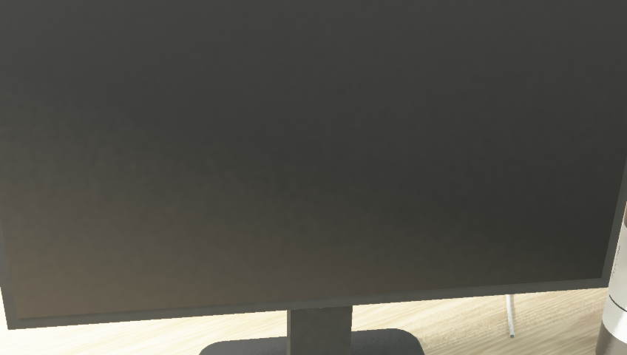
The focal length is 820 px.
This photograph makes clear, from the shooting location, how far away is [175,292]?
677mm

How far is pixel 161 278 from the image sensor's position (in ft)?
2.194

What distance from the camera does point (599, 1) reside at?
61.9 cm

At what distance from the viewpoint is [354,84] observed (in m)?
0.619

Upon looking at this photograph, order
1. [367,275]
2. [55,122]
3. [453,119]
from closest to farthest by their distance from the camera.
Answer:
[55,122], [453,119], [367,275]

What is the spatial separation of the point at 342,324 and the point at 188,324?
200mm

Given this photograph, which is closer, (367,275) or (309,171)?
(309,171)

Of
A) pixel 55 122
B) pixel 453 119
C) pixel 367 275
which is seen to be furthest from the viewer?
pixel 367 275

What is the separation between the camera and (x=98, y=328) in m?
0.844

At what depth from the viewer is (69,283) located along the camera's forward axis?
0.658 m

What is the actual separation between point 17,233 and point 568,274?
46.6 cm

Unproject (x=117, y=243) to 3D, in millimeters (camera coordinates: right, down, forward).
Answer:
(-154, 52, 649)

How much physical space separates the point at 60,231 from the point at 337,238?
219mm

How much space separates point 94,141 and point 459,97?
0.915 ft

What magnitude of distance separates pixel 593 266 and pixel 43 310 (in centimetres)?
47.2

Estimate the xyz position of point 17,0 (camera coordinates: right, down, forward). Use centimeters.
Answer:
(-20.0, -11.9, 55.5)

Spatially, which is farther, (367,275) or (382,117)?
(367,275)

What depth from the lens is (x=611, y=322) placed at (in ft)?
2.579

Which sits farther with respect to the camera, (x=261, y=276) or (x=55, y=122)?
(x=261, y=276)

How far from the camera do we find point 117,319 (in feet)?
2.233

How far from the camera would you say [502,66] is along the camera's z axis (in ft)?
2.069

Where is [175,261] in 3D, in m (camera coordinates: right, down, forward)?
(-0.111, 0.068, 0.664)

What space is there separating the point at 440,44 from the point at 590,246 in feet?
0.794
